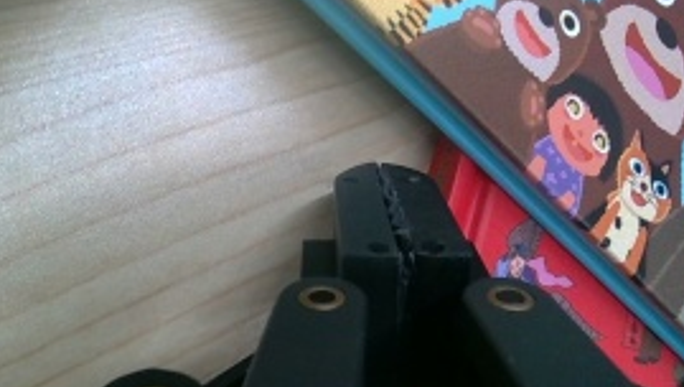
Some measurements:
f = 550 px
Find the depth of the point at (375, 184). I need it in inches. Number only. 4
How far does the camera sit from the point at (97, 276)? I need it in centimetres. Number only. 9
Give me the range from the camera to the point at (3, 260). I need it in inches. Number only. 3
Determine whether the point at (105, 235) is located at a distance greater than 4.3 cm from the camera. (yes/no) yes
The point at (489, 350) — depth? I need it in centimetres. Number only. 7
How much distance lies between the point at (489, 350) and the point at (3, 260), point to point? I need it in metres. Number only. 0.07
